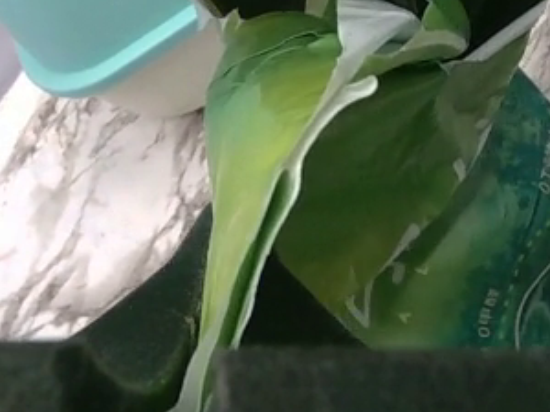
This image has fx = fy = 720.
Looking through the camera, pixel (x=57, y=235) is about 550 mm away.
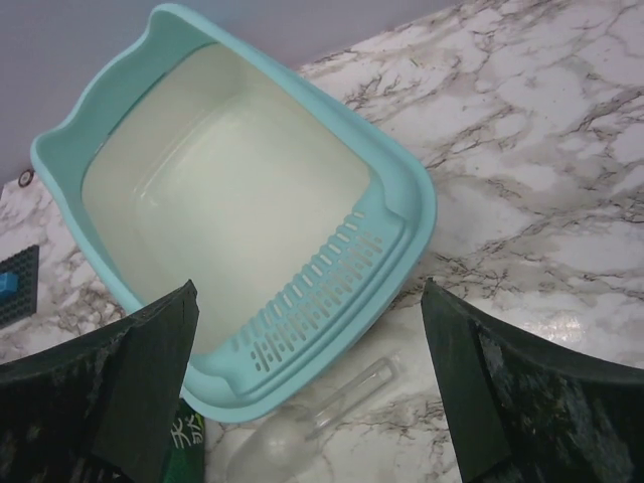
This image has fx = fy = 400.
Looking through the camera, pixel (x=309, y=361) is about 349 mm away.
